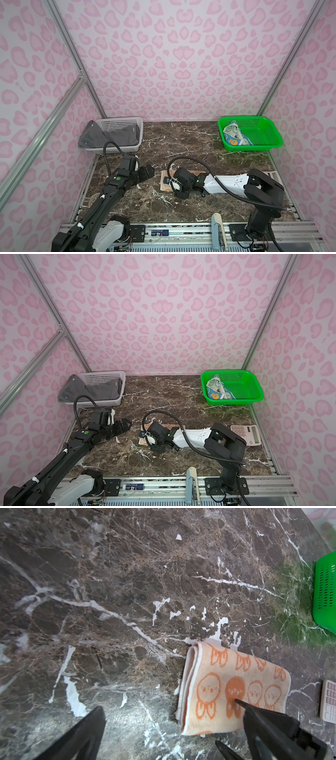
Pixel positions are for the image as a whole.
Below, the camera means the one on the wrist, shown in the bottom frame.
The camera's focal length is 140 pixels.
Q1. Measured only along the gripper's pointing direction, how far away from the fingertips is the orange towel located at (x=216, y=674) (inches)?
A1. approx. 4.4 in

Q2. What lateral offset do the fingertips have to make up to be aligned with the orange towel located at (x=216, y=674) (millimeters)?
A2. 72 mm to the right

